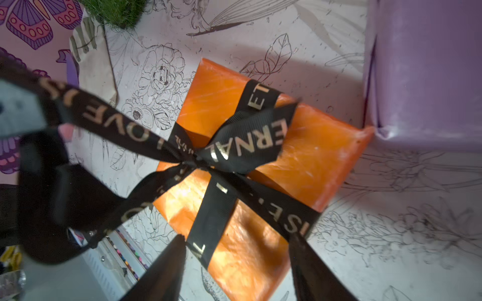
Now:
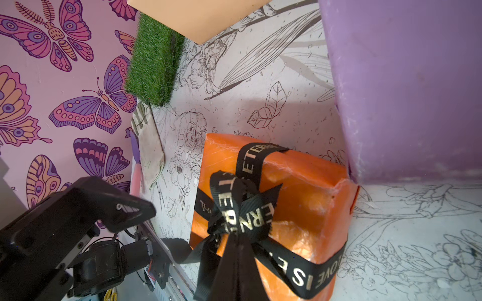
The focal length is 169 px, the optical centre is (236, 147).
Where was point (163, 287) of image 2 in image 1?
[93, 246]
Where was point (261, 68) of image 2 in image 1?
[269, 13]
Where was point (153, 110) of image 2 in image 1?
[107, 33]
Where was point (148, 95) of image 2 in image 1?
[105, 8]
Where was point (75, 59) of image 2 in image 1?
out of view
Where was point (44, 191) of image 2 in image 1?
out of view
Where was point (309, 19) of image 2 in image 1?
out of view
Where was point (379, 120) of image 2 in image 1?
[435, 69]
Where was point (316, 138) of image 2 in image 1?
[314, 105]
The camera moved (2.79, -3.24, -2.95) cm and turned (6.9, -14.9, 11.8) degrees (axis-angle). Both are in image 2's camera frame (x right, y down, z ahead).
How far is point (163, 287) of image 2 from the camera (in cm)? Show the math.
Same point in image 1: (93, 246)
Lens distortion: small, but non-square pixels can throw off triangulation
Estimated depth: about 39.5 cm
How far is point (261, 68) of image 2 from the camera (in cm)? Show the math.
Same point in image 1: (269, 13)
Lens distortion: small, but non-square pixels can throw off triangulation
Estimated depth: about 23.3 cm
